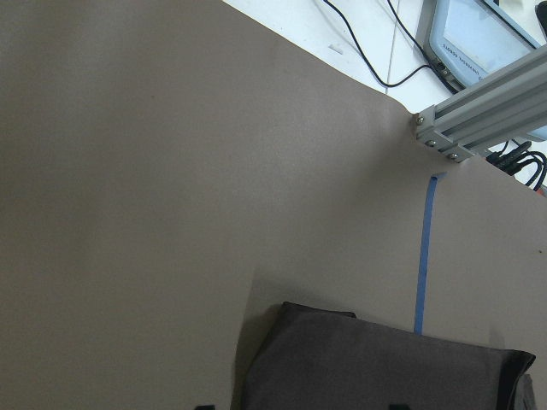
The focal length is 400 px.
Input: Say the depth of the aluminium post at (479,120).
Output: 14.4 inches from the camera.
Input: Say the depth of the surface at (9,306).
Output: 8.7 inches from the camera.
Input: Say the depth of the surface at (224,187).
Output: 11.8 inches from the camera.
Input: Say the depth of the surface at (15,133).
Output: 9.6 inches from the camera.
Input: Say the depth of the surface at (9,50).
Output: 9.9 inches from the camera.
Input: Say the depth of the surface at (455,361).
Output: 14.4 inches from the camera.
